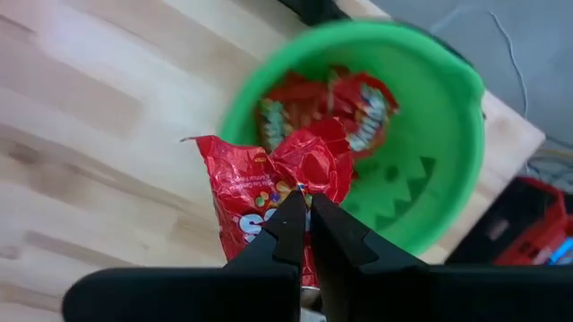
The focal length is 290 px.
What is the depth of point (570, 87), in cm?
128.4
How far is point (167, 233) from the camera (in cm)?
32.1
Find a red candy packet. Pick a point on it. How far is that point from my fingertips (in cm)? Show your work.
Where the fingertips would meet: pixel (313, 208), depth ≈ 10.9 cm
Red candy packet: pixel (255, 177), depth ≈ 11.1 cm
Forward = object depth − fingertip depth = 11.1 − 10.9 = 0.2 cm
Right of the fingertips ≈ -2.2 cm
Down from the fingertips ≈ -1.2 cm
Straight-line distance = √(forward² + right² + down²) = √(0.2² + (-2.2)² + (-1.2)²) = 2.5 cm
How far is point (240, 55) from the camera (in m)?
0.27
